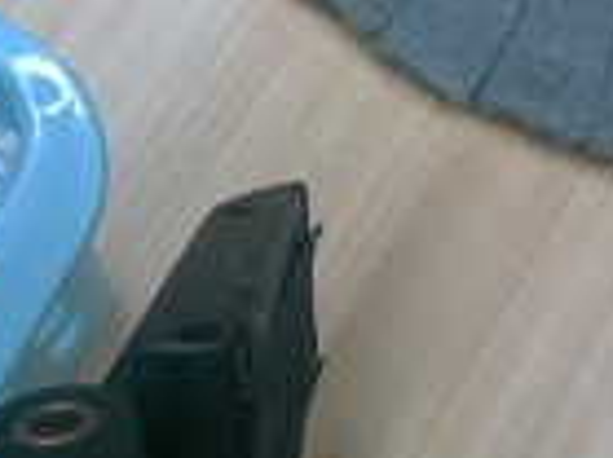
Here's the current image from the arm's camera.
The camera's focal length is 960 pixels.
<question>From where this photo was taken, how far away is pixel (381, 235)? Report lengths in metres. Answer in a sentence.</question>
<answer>The depth of pixel (381, 235) is 0.193 m.</answer>
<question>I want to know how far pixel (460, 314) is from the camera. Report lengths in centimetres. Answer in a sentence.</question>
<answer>Looking through the camera, pixel (460, 314) is about 18.9 cm away.</answer>
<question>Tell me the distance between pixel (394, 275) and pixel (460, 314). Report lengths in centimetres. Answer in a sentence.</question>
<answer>The vector from pixel (394, 275) to pixel (460, 314) has a length of 1.5 cm.</answer>
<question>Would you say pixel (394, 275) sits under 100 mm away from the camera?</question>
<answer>nope</answer>
